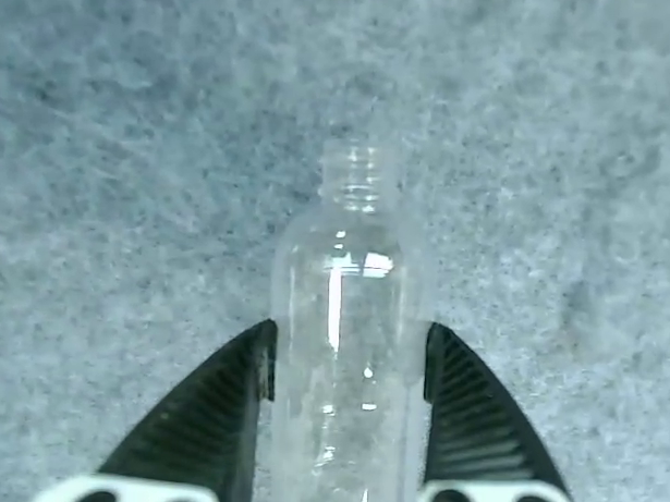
camera to the point at x=648, y=390 distance pls
Answer: 15 centimetres
Guess how far the point at x=173, y=311 is from the lens.
Answer: 15 centimetres
Given the point at x=589, y=12 and the point at x=126, y=215, return the one closer to the camera.
Answer: the point at x=589, y=12
Depth reading at the point at x=646, y=161?
Answer: 12 centimetres
Now find how far the point at x=173, y=311 is from the point at x=126, y=215.
Answer: 3 centimetres
Which one is more in the foreground, the point at x=46, y=444 or the point at x=300, y=188?
Answer: the point at x=300, y=188
